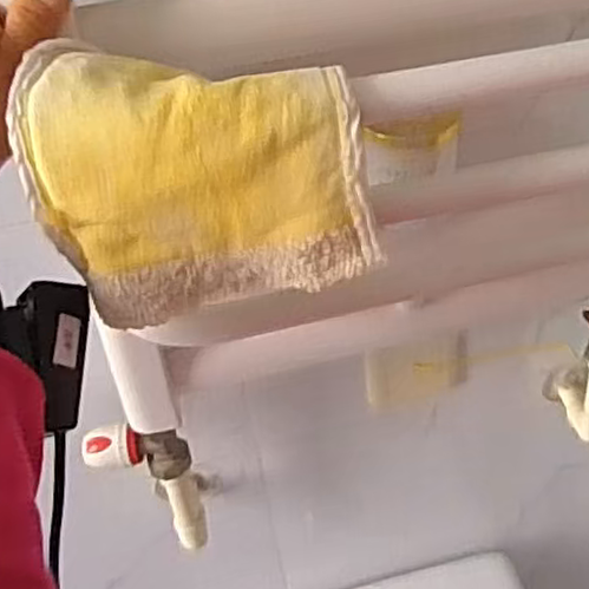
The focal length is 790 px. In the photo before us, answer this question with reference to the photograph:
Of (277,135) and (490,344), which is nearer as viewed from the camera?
(277,135)

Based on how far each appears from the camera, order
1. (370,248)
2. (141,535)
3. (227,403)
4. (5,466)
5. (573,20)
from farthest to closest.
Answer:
(141,535)
(227,403)
(573,20)
(370,248)
(5,466)

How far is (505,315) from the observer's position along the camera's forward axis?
0.78 meters

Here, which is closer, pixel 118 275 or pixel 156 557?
pixel 118 275

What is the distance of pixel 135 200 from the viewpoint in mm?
346

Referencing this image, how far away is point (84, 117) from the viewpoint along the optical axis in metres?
0.34

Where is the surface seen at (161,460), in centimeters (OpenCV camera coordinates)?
(-10.7, 13.3, 66.4)

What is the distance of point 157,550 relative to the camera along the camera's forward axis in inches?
36.61

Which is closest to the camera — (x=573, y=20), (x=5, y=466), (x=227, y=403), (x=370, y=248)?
(x=5, y=466)

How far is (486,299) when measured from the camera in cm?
75.9

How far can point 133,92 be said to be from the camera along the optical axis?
0.34 meters

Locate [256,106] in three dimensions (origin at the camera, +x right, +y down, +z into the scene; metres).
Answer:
(-0.016, -0.081, 0.335)

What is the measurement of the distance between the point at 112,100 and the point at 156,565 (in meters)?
0.71

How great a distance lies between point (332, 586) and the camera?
97.4 cm

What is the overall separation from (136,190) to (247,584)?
28.79 inches

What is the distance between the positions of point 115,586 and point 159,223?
671 millimetres

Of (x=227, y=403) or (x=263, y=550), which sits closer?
(x=227, y=403)

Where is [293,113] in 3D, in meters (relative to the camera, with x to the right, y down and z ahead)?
(-0.001, -0.079, 0.336)

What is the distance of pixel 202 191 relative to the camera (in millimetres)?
346

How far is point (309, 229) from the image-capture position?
355mm

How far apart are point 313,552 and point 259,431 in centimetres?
26.4

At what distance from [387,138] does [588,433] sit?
41.6cm

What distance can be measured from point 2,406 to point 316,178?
6.20 inches
